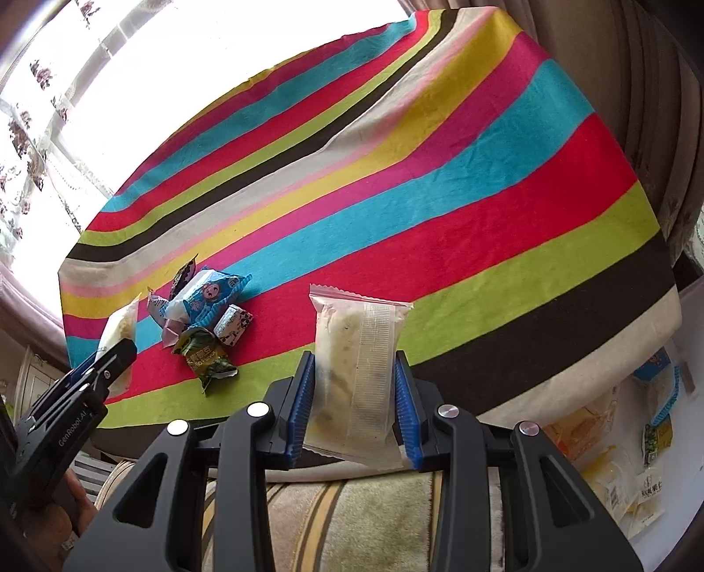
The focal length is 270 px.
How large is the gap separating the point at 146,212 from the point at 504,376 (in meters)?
0.658

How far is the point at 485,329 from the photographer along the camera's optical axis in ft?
0.501

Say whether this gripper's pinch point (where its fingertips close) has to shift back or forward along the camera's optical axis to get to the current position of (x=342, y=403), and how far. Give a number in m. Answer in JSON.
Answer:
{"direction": "back", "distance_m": 0.023}

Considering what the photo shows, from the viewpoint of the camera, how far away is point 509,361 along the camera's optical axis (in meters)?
0.136

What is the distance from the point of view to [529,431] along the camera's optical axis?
0.060m

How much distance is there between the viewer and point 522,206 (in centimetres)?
18.5

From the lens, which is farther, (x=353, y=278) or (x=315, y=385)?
(x=353, y=278)

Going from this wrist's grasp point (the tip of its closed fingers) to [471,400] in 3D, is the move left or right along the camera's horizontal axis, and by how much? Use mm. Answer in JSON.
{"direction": "right", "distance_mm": 66}

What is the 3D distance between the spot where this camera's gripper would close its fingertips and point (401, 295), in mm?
77

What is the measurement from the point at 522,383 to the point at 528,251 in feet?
0.315

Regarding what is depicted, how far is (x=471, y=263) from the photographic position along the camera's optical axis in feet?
0.593

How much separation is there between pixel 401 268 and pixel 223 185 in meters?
0.379

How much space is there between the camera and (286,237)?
0.280m

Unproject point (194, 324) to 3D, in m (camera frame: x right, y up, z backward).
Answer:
(-0.139, -0.028, -0.207)

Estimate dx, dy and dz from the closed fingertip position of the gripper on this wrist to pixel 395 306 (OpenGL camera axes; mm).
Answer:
(18, 30, 7)

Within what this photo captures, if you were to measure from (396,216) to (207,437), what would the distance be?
21.9 cm

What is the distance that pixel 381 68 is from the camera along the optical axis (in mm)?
334

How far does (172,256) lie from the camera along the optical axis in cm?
37.7

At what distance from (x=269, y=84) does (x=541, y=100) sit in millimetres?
488

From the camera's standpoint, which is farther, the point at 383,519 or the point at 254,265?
the point at 254,265

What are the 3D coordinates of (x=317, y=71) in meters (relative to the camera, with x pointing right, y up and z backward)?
(-0.068, 0.423, -0.388)

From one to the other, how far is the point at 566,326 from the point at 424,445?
0.131m

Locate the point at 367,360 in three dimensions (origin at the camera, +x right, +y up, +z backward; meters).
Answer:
(0.006, -0.028, -0.111)

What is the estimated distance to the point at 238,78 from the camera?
404 millimetres

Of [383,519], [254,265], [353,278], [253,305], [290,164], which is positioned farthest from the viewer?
[290,164]

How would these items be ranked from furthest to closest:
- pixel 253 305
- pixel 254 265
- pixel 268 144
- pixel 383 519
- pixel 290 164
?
pixel 268 144, pixel 290 164, pixel 254 265, pixel 253 305, pixel 383 519

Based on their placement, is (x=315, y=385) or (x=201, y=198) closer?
(x=315, y=385)
